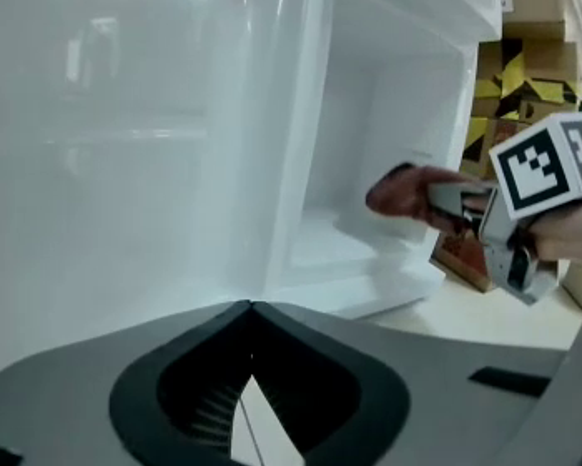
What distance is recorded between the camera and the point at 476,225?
24.9 centimetres

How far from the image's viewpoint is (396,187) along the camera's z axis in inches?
13.48

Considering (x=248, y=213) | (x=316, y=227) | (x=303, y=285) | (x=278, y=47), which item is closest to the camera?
(x=278, y=47)

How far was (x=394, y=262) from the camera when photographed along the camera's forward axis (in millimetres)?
367

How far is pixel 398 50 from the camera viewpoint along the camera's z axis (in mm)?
291

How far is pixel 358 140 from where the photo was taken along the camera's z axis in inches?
17.50

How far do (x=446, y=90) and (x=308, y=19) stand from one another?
27.4 centimetres

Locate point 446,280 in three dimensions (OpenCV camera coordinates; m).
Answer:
(0.301, 0.100, 0.468)

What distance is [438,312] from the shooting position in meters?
0.381

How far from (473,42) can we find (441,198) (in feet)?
0.769

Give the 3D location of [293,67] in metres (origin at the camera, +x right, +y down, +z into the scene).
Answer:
(0.005, -0.118, 0.156)

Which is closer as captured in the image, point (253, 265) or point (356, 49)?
point (253, 265)

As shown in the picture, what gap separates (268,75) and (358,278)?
266 mm

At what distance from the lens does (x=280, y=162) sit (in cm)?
18.8

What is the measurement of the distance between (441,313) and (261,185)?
36.2 cm

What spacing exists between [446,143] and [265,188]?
0.957ft

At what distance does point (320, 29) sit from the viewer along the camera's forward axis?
158 millimetres

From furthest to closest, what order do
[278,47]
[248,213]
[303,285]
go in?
[303,285] → [248,213] → [278,47]

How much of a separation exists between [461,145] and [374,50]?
0.626 feet

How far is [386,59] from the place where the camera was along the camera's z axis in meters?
0.332

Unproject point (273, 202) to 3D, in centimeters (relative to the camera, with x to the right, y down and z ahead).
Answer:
(-1.4, -2.5, 20.3)

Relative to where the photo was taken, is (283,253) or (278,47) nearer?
(278,47)

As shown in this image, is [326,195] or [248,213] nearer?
[248,213]
